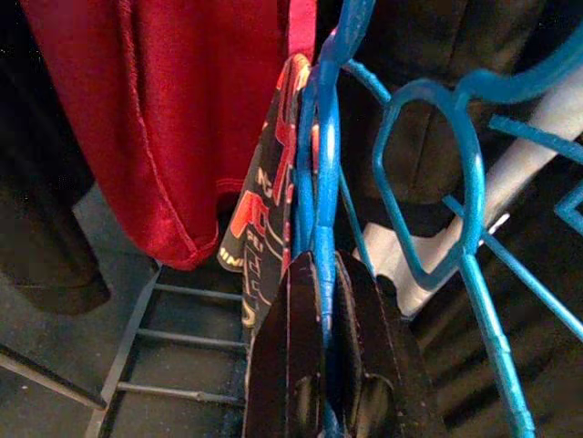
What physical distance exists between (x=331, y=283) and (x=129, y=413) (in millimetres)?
942

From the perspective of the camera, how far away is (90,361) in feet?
2.884

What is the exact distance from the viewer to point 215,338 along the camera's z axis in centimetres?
93.6

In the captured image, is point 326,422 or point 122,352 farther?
point 122,352

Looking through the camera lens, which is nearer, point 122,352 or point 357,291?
point 357,291

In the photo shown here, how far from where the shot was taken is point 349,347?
72 millimetres

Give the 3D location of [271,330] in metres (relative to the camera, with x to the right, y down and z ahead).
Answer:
(-0.004, 0.023, 0.073)

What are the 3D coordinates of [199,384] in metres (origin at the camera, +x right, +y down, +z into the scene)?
(-0.217, 0.404, 0.873)

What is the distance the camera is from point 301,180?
0.425 ft

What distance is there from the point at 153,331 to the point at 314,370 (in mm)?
871

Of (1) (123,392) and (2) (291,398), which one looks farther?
(1) (123,392)

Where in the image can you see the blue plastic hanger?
(321, 195)

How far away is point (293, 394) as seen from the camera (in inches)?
2.45

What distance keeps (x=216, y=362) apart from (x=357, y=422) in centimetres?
91.3

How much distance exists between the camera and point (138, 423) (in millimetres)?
824

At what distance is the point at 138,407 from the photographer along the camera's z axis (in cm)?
84.0

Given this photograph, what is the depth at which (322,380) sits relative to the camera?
0.065m
